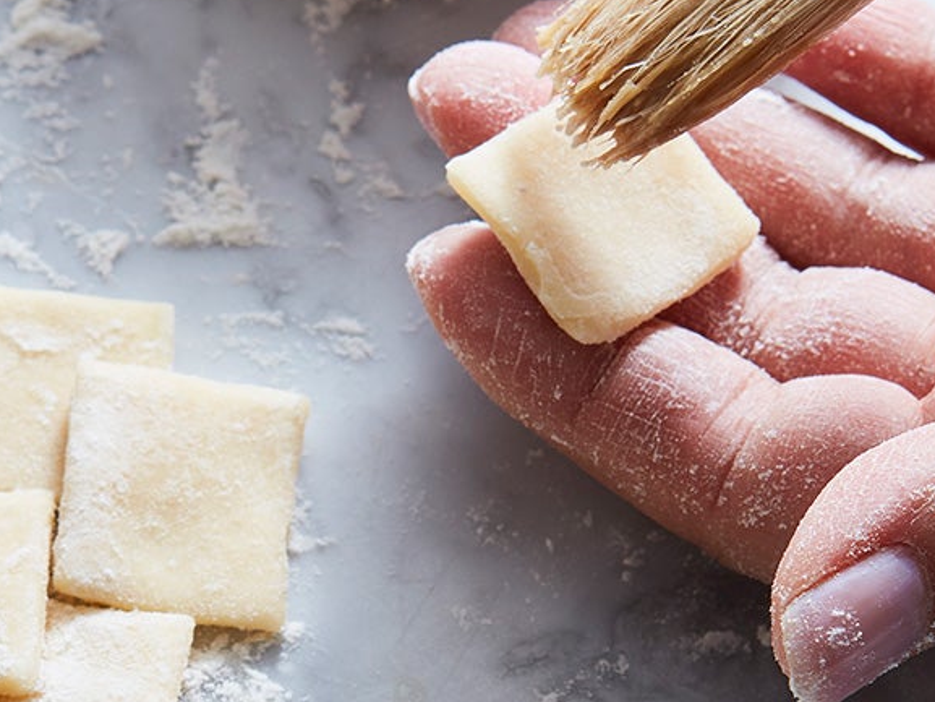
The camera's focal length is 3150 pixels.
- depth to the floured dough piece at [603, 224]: 33 centimeters
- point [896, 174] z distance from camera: 35 centimeters
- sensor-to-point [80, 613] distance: 34 centimeters
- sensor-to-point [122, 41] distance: 37 centimeters
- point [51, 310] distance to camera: 35 centimeters
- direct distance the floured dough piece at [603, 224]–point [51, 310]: 6 centimeters
